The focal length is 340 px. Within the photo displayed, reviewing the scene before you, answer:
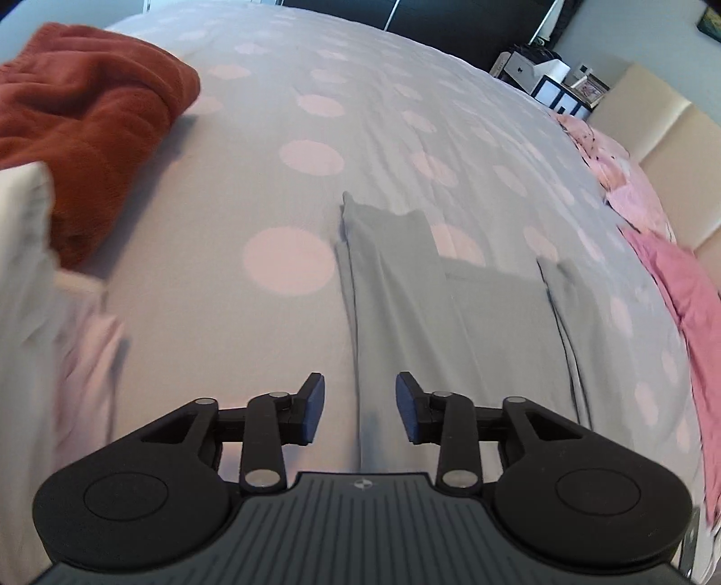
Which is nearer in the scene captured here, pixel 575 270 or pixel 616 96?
pixel 575 270

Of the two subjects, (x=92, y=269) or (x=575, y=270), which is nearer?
(x=92, y=269)

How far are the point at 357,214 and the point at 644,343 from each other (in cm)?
50.7

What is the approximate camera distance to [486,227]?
385mm

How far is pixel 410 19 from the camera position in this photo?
156.8 cm

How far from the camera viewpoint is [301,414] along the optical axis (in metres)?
0.096

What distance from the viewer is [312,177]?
0.321 m

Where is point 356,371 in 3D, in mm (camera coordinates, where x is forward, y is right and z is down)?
(224, -5, 50)

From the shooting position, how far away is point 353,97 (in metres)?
0.471

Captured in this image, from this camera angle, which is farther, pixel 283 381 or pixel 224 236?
pixel 224 236

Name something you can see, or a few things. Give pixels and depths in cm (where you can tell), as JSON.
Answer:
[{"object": "pale grey garment", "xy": [397, 288], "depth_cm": 27.8}, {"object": "beige headboard", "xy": [653, 112]}, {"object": "rust-red blanket", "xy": [90, 121]}]

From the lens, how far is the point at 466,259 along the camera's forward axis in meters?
0.336

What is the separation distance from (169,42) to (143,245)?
1.901ft

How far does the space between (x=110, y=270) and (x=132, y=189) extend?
0.090 m

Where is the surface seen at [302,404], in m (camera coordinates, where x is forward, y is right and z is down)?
(0.101, -0.019, 0.033)

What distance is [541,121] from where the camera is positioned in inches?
36.30

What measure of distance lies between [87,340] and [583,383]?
43.5 centimetres

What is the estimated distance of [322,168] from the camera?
335 millimetres
